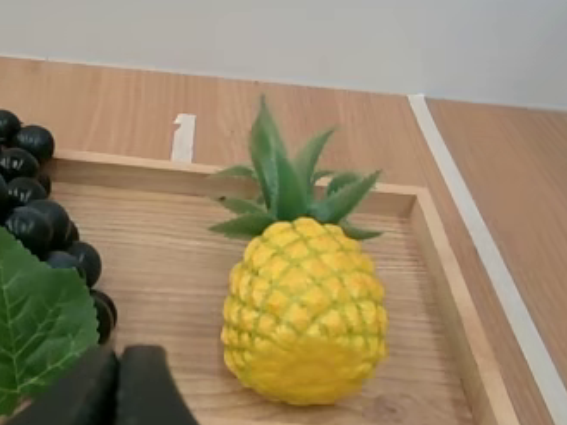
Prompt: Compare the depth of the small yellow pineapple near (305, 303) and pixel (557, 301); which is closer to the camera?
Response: small yellow pineapple near (305, 303)

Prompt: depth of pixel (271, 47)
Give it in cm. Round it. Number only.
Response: 48

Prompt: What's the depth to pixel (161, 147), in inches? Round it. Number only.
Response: 16

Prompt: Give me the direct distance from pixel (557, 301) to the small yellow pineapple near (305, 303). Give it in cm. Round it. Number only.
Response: 18

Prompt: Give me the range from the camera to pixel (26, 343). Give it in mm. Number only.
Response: 217

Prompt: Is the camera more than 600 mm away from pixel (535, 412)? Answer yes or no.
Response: no

